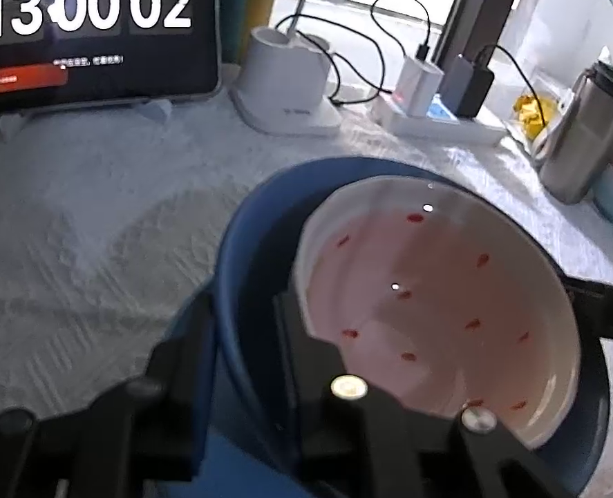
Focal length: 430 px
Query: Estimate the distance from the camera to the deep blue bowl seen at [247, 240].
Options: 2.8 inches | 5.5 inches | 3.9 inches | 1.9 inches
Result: 5.5 inches
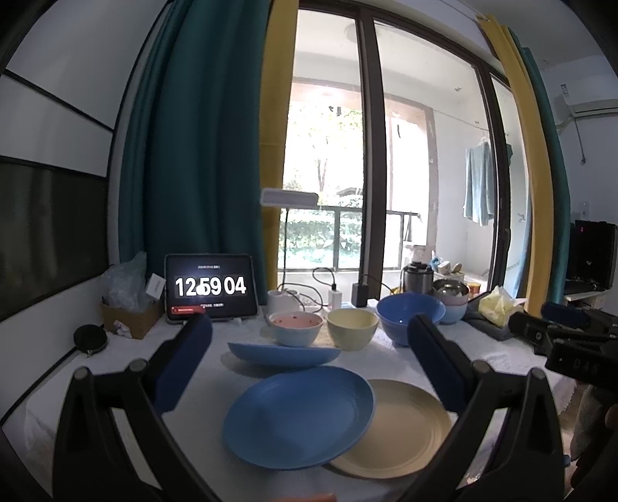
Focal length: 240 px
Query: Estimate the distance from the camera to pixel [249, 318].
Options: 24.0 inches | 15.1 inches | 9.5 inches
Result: 24.0 inches
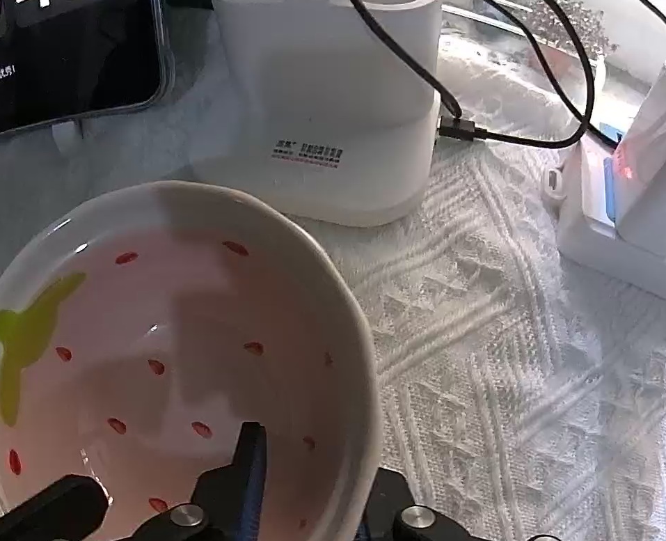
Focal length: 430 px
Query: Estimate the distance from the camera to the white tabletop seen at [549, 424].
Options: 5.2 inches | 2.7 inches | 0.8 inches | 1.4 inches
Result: 5.2 inches
